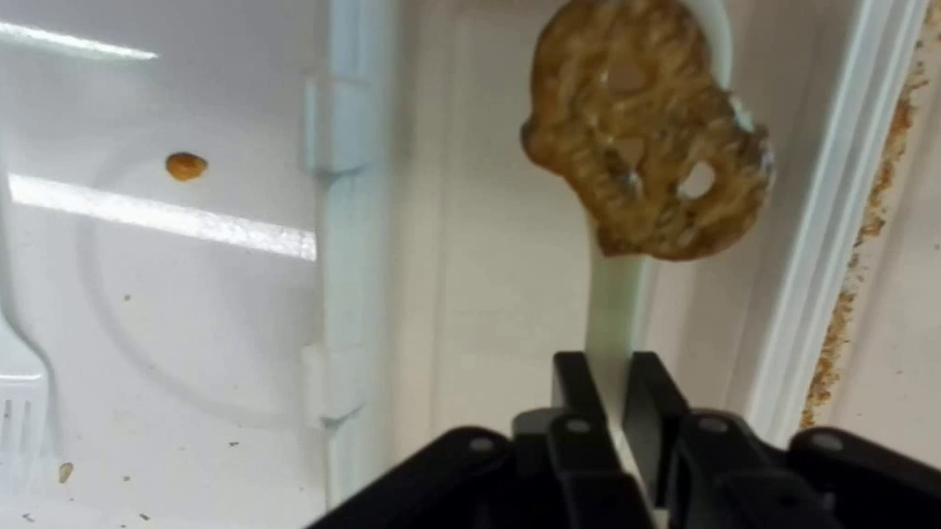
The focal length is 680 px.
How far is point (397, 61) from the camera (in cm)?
21.1
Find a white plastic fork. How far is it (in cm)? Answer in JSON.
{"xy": [9, 372], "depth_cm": 24.8}
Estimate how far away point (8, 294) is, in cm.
23.8
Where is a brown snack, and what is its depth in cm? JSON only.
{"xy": [633, 121], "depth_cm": 13.6}
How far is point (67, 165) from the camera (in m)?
0.222
